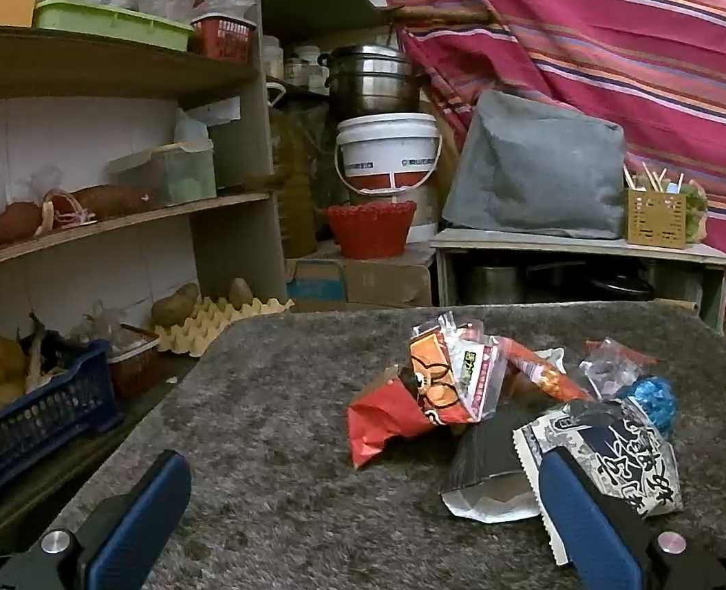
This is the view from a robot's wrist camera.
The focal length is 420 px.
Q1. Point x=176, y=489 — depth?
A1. around 9.3 cm

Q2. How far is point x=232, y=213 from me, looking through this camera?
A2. around 99.6 cm

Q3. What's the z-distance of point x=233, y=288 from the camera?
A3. around 96.6 cm

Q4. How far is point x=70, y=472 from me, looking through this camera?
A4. around 44.0 cm

